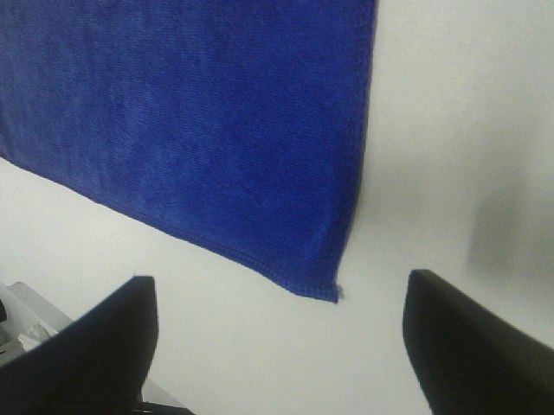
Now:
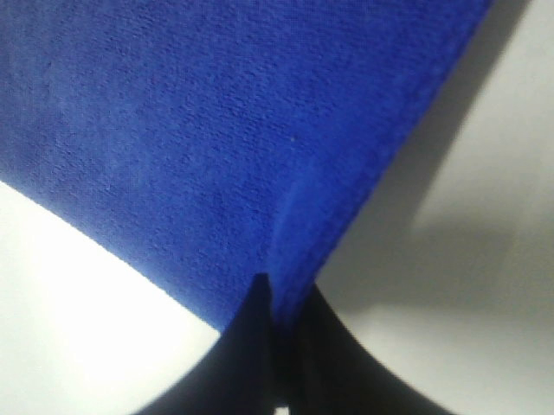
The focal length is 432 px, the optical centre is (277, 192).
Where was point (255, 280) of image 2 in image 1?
on the gripper
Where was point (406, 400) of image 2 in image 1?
on the gripper
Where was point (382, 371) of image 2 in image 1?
on the gripper
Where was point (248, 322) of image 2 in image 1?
on the gripper
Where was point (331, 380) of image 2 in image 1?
on the gripper
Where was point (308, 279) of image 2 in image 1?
on the gripper
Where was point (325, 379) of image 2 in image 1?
on the gripper
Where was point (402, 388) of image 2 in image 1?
on the gripper
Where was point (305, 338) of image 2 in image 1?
on the gripper
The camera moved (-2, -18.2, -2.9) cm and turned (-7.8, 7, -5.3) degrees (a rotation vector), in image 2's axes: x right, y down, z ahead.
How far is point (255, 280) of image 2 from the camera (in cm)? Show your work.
Match in image 1: it moves with the camera, so can't triangulate
Depth by eye: about 11.1 cm
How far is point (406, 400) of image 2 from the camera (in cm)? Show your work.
Match in image 1: it moves with the camera, so can't triangulate
Depth by eye: about 6.3 cm
